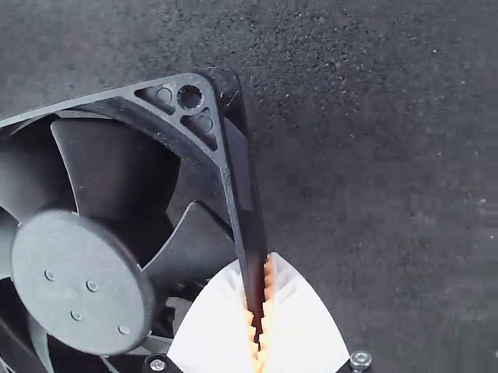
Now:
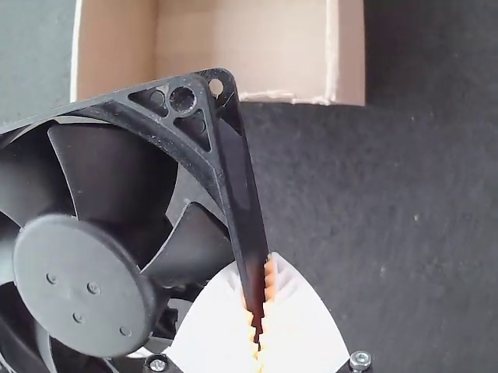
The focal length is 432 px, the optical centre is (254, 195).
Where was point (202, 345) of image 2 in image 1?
moved
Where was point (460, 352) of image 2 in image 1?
out of view
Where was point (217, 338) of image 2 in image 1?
moved
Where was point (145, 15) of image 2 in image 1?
out of view
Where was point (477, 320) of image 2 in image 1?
out of view
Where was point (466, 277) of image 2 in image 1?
out of view
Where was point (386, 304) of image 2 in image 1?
out of view
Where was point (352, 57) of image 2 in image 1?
out of view
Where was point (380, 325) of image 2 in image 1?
out of view
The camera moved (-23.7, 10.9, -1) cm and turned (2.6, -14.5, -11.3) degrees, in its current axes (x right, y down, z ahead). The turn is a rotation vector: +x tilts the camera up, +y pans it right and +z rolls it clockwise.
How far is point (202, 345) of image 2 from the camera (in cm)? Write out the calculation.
Match in image 1: it moved, so can't triangulate
Depth ≈ 10.7 cm
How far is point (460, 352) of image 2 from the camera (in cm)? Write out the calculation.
Match in image 1: out of view, so can't triangulate
Depth ≈ 27.0 cm
